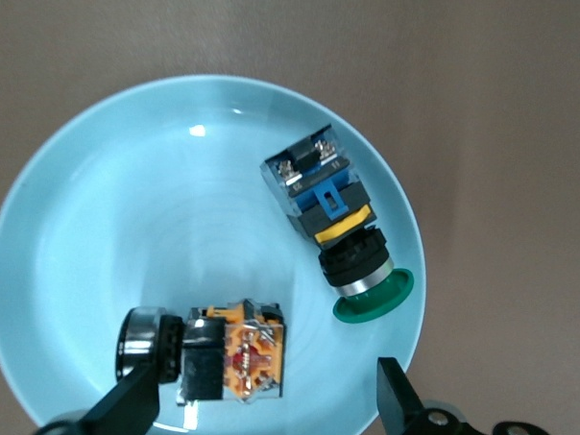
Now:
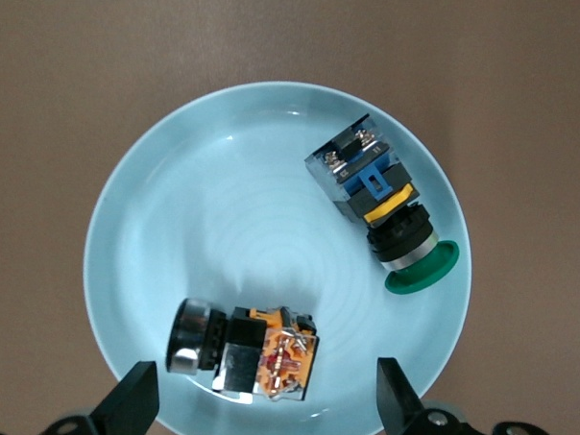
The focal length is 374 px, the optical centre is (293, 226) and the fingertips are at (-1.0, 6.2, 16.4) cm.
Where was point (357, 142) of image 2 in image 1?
[315, 154]
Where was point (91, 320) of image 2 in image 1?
out of view
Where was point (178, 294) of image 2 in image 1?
[104, 300]
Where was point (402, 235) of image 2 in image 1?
[355, 260]
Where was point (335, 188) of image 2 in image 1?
[287, 201]
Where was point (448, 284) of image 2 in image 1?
[400, 315]
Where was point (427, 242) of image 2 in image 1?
[381, 269]
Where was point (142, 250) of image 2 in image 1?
[65, 249]
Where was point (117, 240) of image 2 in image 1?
[36, 235]
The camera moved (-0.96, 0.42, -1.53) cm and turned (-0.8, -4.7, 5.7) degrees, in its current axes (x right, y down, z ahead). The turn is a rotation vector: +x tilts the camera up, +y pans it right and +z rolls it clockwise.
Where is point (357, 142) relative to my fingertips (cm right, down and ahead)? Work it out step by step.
Match in image 1: (315, 154)
Lens distortion: small
Without the rotation = (315, 154) rotated by (0.8, 4.7, -5.7) degrees = (338, 145)
Shift in x = 338 − 357 = -19 px
Pixels from centre = 338 − 293 = 45 px
Depth = (focal length × move right − pixels from centre × move ahead) ÷ shift = (374 × (-0.96) − 45 × (-1.53)) ÷ (-19) = (-359.04 − (-68.85)) ÷ (-19) = -290.19 ÷ (-19) = 15.3 cm
Right of the camera = (x − centre x) × depth ÷ focal length = (357 − 293) × 15.3 ÷ 374 = 2.6 cm
Down from the camera = (y − centre y) × depth ÷ focal length = (142 − 226) × 15.3 ÷ 374 = -3.4 cm
Offset = (right, down, depth) − fingertips = (2.6, -3.4, 15.3) − (-1.0, 6.2, 16.4) = (3.6, -9.6, -1.1) cm
Would the fingertips close on that exact spot? no
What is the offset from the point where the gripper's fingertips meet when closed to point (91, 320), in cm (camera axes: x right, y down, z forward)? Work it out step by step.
Match in image 1: out of view, so can't triangulate
Depth ≈ 17.4 cm
Right of the camera = (x − centre x) × depth ÷ focal length = (91 − 293) × 17.4 ÷ 374 = -9.4 cm
Down from the camera = (y − centre y) × depth ÷ focal length = (320 − 226) × 17.4 ÷ 374 = 4.4 cm
Offset = (right, down, depth) − fingertips = (-9.4, 4.4, 17.4) − (-1.0, 6.2, 16.4) = (-8.4, -1.8, 1.0) cm
Would the fingertips close on that exact spot? no
